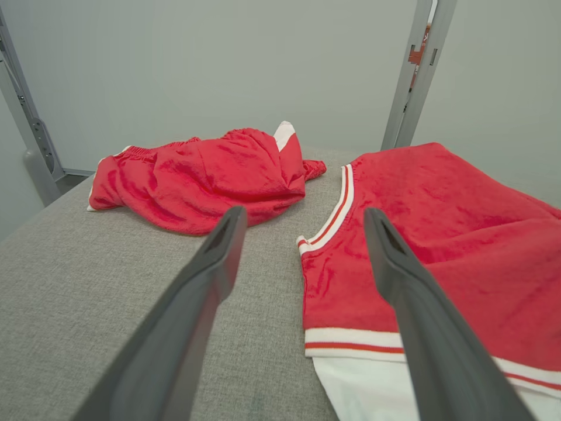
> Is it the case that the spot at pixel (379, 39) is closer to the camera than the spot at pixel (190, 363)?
No.
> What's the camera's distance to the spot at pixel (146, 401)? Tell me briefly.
Around 56 mm.
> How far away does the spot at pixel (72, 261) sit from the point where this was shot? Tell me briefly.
237 mm or so.
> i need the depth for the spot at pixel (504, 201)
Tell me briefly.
Close to 254 mm.
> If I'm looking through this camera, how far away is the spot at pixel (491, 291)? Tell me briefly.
Roughly 185 mm.
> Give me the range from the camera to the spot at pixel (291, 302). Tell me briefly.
Estimated at 209 mm.
